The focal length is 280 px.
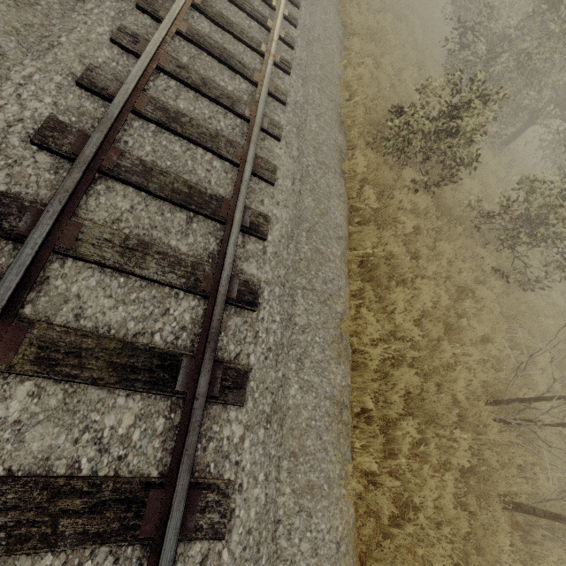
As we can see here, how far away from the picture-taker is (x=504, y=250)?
909 cm

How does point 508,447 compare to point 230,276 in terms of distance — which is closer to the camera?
point 230,276

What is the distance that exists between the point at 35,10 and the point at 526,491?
1038 cm

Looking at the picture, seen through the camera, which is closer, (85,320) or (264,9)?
(85,320)

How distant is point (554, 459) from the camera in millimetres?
6023

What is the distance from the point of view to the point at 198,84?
405cm

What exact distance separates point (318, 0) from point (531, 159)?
1707 centimetres

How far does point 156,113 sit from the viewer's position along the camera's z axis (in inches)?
137

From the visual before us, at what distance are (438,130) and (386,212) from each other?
2754 millimetres

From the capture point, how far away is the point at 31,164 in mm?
2594

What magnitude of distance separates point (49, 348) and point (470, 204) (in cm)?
1001

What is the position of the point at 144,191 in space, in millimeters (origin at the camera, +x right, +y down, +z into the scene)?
(-1493, -987, 3053)

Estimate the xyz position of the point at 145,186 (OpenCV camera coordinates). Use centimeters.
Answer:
(-148, -104, 304)

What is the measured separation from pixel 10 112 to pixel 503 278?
9.87 metres

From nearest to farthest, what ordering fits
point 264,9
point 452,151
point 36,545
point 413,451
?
point 36,545
point 413,451
point 264,9
point 452,151

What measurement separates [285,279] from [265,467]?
2091 millimetres

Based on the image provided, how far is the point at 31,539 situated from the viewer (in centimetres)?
177

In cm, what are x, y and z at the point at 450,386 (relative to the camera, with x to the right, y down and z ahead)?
(298, 183, 504)

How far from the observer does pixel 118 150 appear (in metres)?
3.03

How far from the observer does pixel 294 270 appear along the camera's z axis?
13.0 ft

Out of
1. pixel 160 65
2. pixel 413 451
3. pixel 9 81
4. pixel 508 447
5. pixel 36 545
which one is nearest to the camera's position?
pixel 36 545

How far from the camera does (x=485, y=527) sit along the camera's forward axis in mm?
4293

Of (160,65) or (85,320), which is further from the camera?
(160,65)
